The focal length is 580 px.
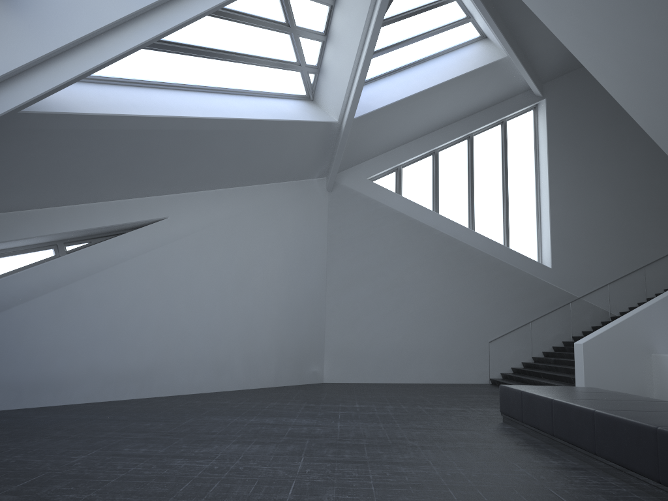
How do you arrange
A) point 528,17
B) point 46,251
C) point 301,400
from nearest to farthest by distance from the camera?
point 46,251, point 301,400, point 528,17

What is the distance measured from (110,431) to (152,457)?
1.80 meters

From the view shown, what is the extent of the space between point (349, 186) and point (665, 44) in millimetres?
9361

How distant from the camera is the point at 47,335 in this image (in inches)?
379

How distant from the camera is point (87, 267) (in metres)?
10.4

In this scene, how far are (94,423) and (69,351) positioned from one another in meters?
2.54

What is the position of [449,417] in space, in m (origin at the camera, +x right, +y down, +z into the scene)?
(1.87, 2.72, 9.39)

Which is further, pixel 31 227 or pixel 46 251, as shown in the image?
pixel 46 251

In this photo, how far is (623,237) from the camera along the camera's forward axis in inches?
781

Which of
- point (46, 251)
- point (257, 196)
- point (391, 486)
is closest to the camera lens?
point (391, 486)

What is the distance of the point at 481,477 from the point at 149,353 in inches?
310

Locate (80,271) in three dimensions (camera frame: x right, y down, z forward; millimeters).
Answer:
(-4484, 364, 10235)

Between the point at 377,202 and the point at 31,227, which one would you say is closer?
the point at 31,227

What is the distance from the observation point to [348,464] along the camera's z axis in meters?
5.67

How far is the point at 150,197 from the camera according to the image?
11.9m

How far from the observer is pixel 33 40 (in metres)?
7.90

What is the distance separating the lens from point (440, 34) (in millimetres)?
16773

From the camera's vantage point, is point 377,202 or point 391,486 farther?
point 377,202

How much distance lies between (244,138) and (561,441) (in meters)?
9.10

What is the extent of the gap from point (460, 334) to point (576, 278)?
465cm

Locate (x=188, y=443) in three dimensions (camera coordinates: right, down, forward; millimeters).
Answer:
(-1637, 2181, 6523)

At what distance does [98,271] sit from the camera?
10517mm

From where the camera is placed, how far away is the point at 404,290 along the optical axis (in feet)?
57.3
